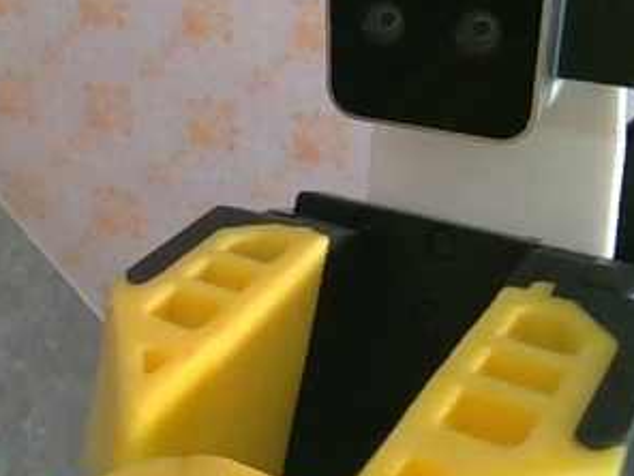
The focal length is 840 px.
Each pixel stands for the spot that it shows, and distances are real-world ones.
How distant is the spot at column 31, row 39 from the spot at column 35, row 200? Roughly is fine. 6 in
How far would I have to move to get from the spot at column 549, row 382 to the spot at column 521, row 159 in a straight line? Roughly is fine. 2 in
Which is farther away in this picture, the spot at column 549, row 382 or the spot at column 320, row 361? the spot at column 320, row 361
